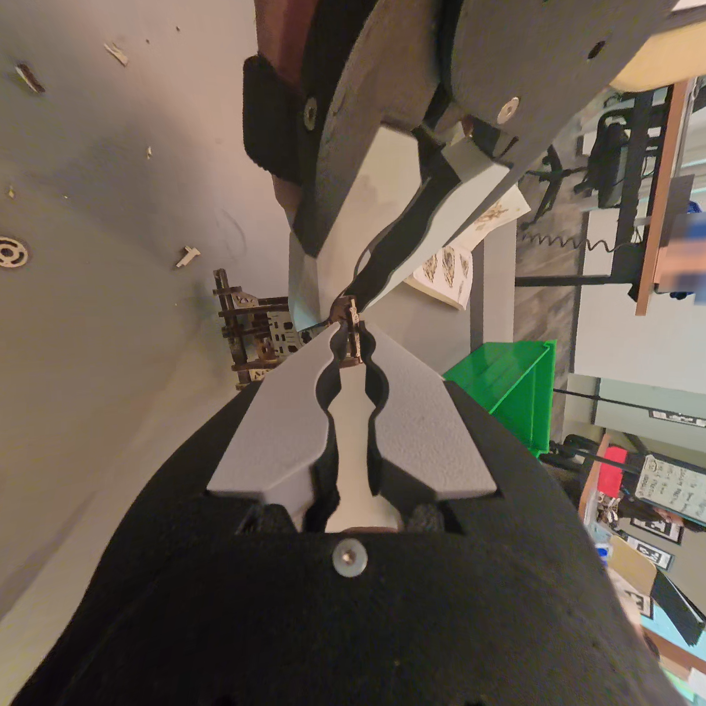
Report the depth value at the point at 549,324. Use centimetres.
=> Close to 330.6 centimetres.
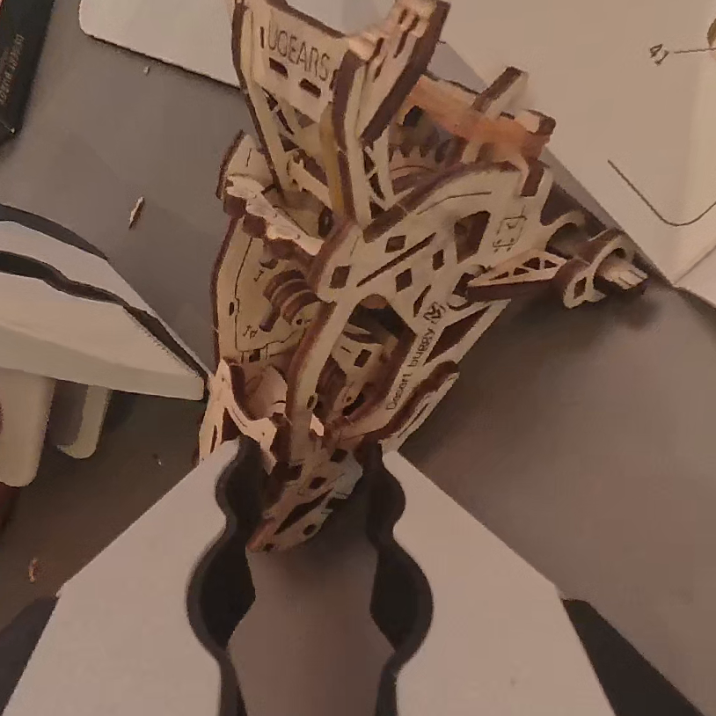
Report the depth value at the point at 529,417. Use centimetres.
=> Close to 14.8 centimetres.
